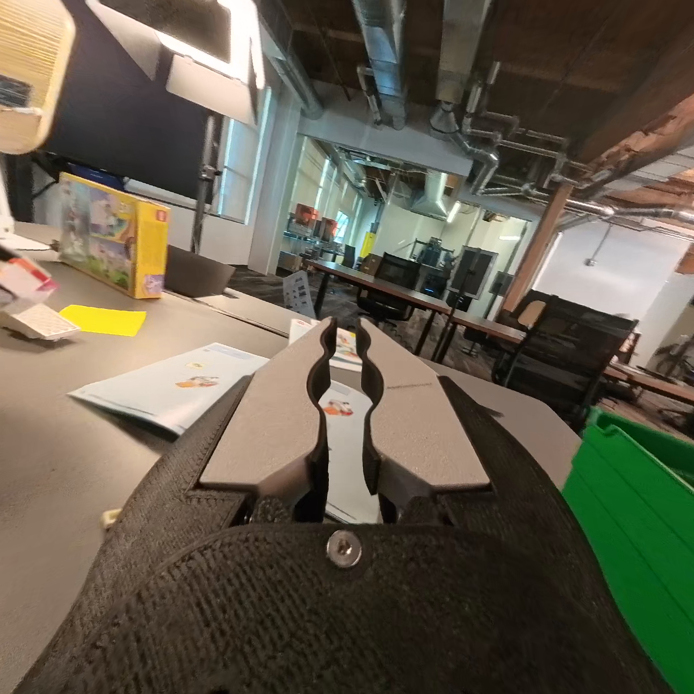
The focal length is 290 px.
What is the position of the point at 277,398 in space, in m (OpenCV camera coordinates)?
(-0.021, 0.016, 0.087)

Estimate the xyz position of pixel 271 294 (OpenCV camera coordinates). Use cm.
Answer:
(-107.2, -74.8, 414.1)

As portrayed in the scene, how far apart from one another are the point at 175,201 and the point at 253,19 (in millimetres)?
3824

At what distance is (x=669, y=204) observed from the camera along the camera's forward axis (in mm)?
4293

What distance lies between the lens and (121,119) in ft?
4.776

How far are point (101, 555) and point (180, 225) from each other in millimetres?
4512

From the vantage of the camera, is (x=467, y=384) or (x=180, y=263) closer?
(x=467, y=384)

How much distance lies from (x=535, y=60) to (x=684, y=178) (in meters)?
2.720

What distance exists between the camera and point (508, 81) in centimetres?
334.9

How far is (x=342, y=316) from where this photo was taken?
4.138 meters

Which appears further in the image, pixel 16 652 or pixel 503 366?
pixel 503 366

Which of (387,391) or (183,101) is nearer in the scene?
(387,391)

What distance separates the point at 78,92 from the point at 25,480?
191.8 cm

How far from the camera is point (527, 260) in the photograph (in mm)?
4430

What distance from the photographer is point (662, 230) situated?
15.804ft

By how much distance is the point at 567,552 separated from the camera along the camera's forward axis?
0.053 metres

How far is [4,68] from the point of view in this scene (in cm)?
41.1
